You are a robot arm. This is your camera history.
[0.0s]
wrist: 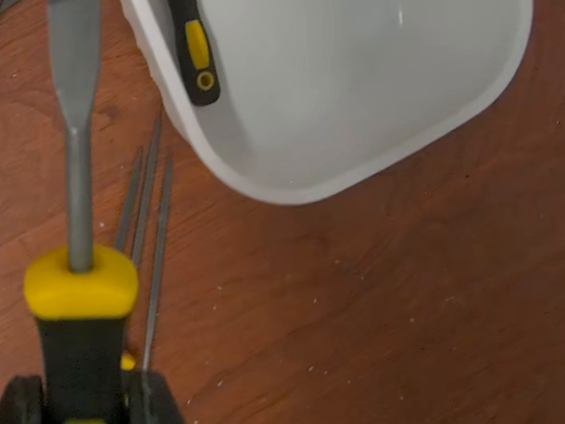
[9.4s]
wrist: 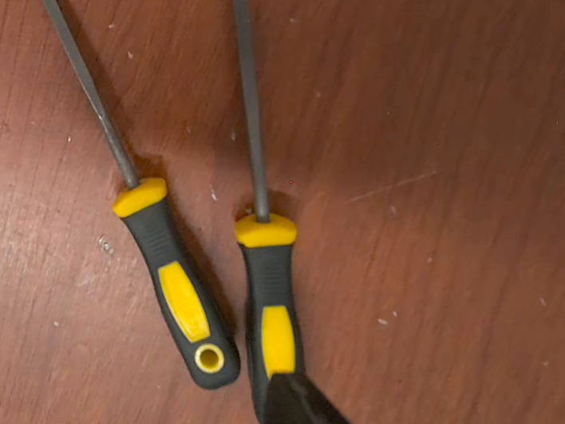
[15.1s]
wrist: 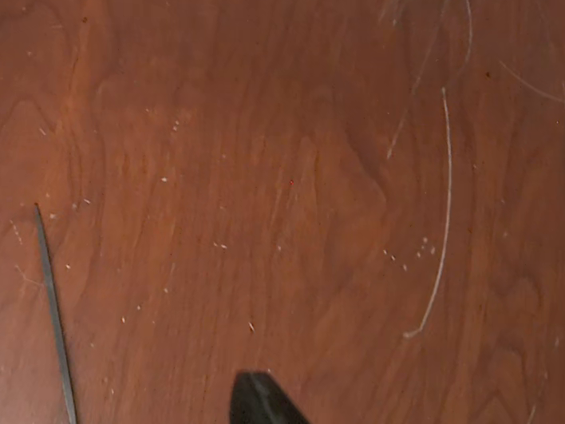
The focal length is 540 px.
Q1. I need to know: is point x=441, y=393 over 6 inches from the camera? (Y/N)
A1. Y

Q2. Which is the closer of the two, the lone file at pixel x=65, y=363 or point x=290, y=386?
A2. the lone file at pixel x=65, y=363

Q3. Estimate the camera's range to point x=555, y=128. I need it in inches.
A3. approximately 13.7 inches

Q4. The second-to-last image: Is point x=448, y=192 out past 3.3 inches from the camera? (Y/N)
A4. Y

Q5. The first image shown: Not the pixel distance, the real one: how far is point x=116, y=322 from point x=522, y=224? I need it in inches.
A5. approximately 13.3 inches

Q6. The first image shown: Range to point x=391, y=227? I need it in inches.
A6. approximately 13.5 inches

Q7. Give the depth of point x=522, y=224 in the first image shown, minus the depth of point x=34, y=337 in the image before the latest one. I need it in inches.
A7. 8.3 inches

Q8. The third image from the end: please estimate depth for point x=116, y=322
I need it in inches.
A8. approximately 3.2 inches

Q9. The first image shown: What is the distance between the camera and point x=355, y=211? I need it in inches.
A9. approximately 13.0 inches

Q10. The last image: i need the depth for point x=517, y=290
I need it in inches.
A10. approximately 13.5 inches

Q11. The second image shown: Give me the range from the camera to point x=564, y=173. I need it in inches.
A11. approximately 7.5 inches

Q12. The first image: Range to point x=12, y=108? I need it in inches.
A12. approximately 9.1 inches

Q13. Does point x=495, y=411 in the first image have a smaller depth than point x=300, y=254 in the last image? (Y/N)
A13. N

